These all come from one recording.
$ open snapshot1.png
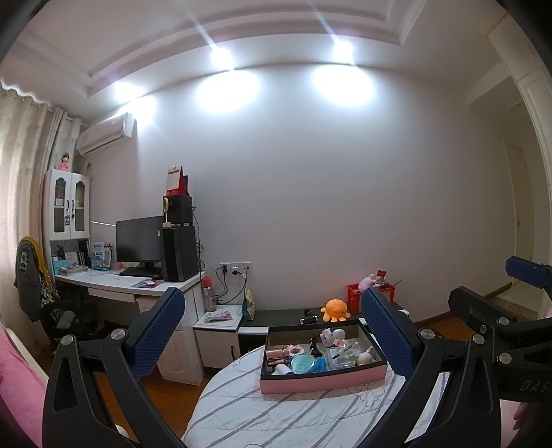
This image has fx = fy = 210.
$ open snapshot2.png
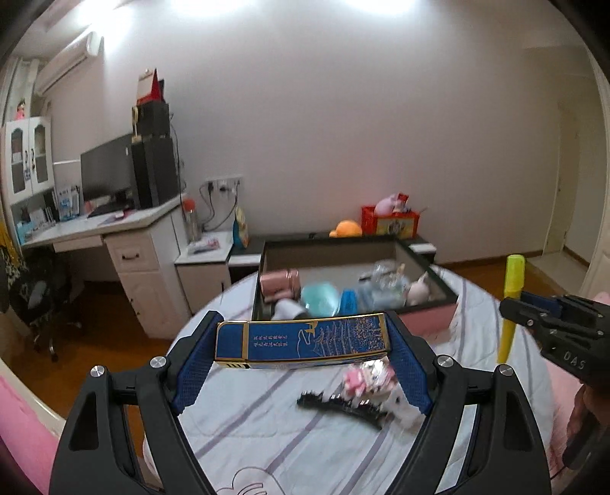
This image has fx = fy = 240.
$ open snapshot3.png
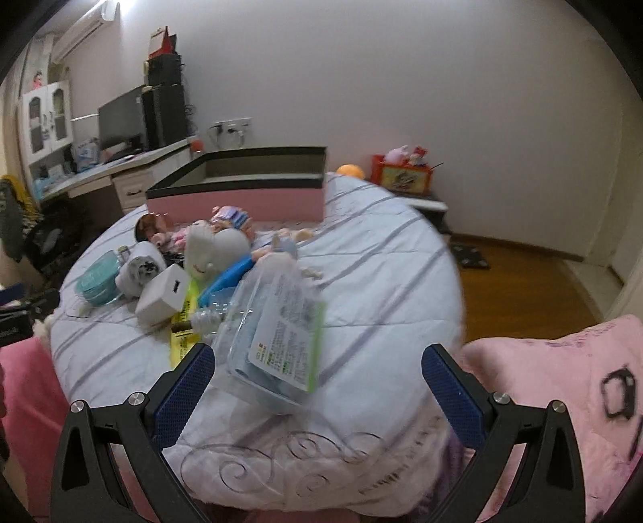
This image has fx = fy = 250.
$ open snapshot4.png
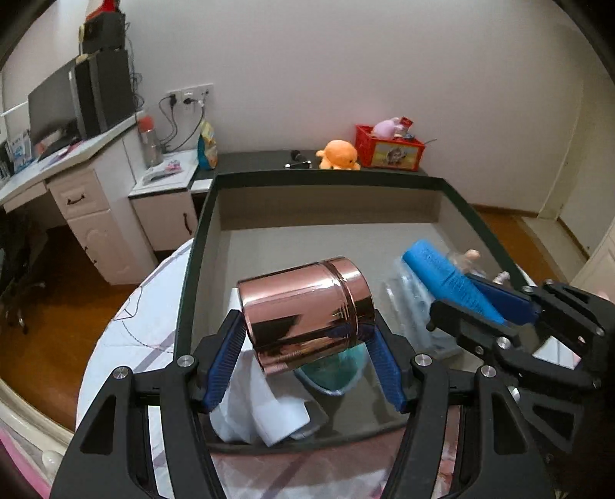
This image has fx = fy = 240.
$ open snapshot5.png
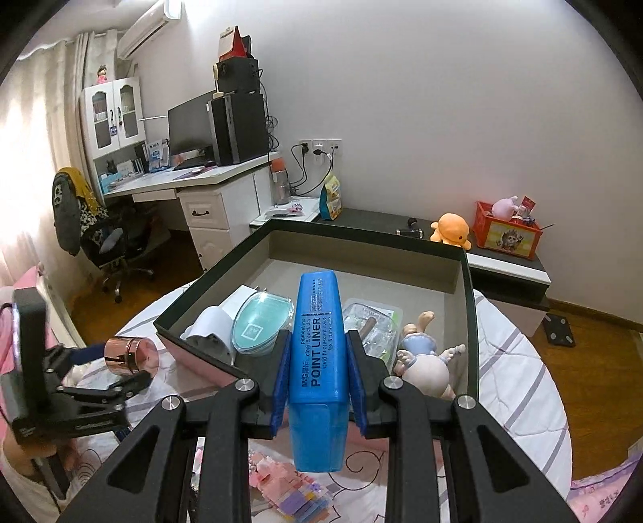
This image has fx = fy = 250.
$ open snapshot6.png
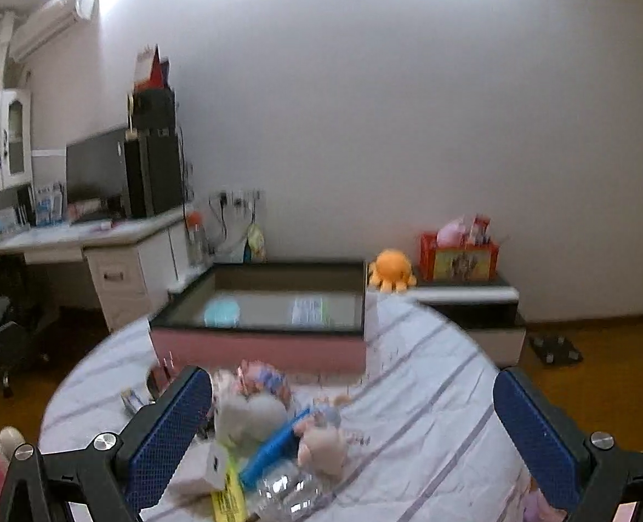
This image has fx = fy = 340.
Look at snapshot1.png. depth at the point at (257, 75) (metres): 1.59
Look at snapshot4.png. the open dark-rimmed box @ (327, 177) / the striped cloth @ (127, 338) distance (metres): 0.25
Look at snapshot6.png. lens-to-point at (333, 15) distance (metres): 1.27
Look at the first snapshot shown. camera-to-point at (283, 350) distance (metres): 0.43
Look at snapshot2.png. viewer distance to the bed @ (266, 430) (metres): 0.18
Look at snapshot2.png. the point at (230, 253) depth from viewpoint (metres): 1.23
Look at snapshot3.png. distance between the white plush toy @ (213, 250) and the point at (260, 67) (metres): 1.44
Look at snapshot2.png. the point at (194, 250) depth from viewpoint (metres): 1.20
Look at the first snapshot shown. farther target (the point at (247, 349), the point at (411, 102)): point at (411, 102)
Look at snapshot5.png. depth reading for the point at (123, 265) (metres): 1.68
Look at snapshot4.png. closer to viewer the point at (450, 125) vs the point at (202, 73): point at (202, 73)
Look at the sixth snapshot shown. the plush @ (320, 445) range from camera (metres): 0.23
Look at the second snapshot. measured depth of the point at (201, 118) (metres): 1.15
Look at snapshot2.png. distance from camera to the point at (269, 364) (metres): 0.09
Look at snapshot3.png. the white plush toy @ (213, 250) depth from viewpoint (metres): 0.22
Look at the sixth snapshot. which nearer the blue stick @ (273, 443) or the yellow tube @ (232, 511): yellow tube
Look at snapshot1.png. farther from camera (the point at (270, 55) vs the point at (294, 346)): point at (270, 55)
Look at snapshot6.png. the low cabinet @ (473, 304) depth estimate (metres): 1.22
